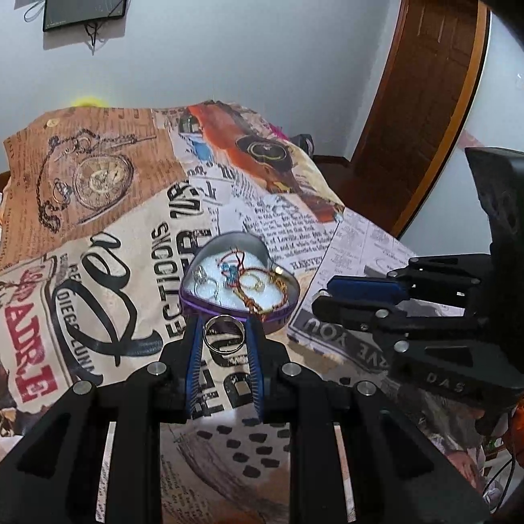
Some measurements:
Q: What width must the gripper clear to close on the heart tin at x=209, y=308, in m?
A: 0.098 m
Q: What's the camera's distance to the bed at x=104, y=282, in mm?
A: 235 mm
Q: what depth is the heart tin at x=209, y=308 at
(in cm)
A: 18.9 cm
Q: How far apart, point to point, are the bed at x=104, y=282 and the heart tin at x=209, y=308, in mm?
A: 123 mm
